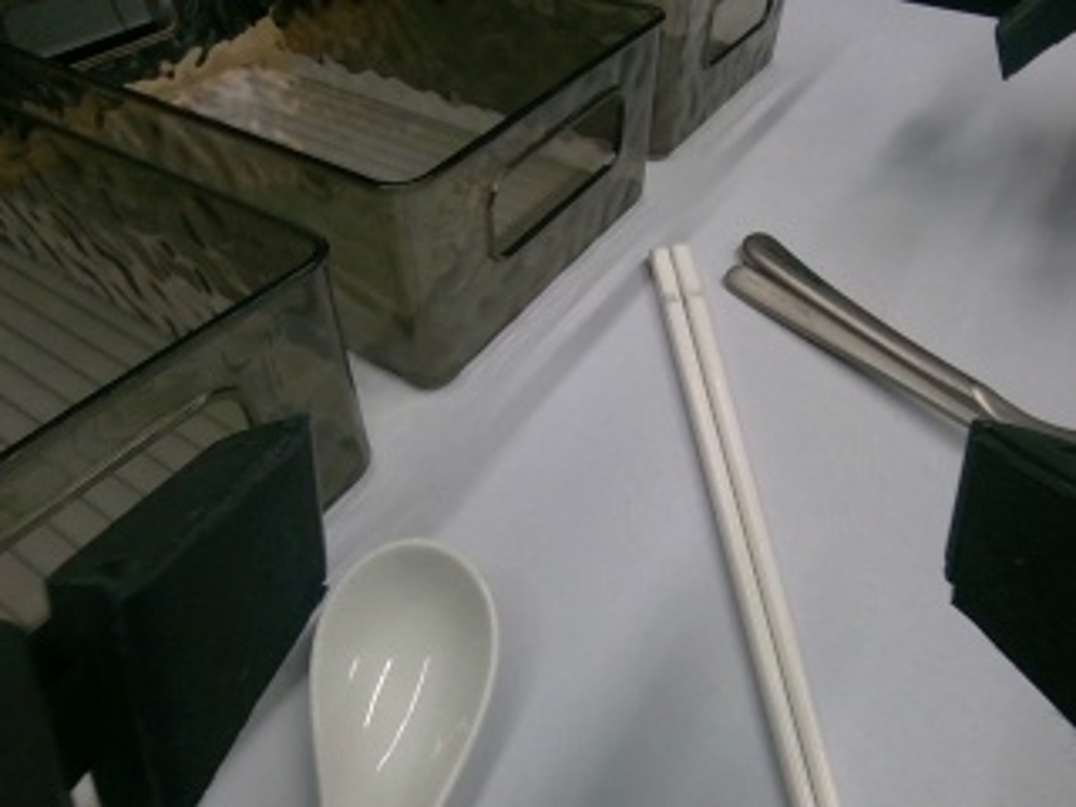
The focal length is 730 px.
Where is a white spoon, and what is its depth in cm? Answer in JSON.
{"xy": [405, 633], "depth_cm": 18.1}
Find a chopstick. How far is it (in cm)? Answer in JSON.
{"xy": [781, 680], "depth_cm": 17.9}
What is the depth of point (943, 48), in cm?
44.2
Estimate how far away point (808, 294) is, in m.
0.27
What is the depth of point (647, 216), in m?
0.32
